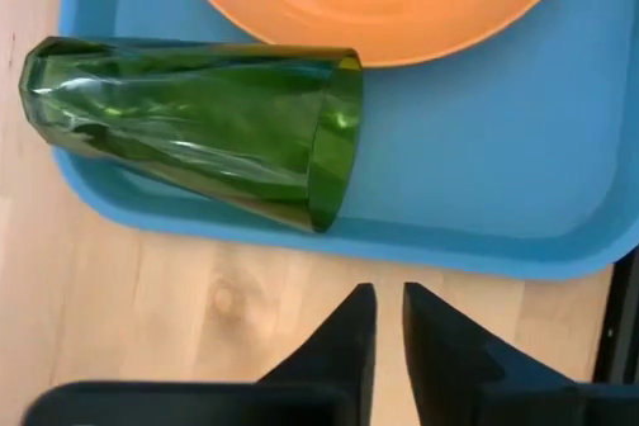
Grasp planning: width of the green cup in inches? The green cup has a width of 3 in.
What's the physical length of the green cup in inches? At its longest, the green cup measures roughly 7 in.
